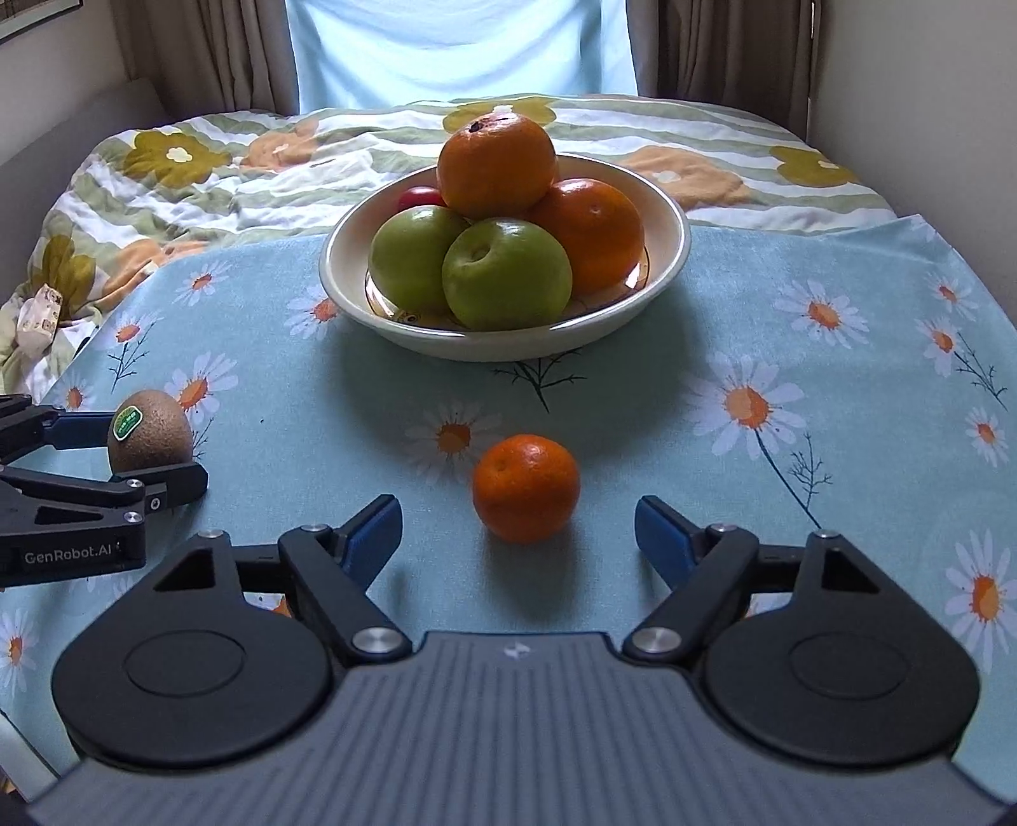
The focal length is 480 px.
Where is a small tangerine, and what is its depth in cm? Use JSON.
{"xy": [525, 487], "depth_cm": 14.0}
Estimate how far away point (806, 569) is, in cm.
7.0
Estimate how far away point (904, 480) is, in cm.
15.5
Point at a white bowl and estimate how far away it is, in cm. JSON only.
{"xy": [508, 346], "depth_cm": 18.3}
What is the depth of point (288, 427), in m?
0.202
